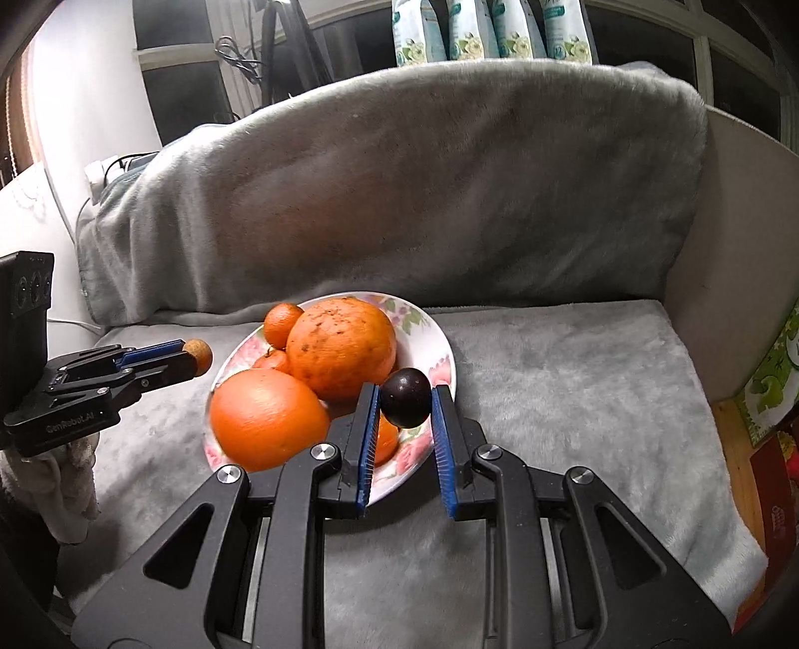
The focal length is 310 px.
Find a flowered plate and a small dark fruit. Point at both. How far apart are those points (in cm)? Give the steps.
Flowered plate: pixel (423, 345), depth ≈ 20.1 cm
Small dark fruit: pixel (406, 402), depth ≈ 11.5 cm
Offset across the image ≈ 1.8 cm
Depth offset = 20.1 − 11.5 = 8.6 cm
Straight-line distance = √(offset across the image² + depth offset²) = √(1.8² + 8.6²) = 8.8 cm
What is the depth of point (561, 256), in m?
0.21
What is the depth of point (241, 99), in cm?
73.9
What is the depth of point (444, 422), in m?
0.10
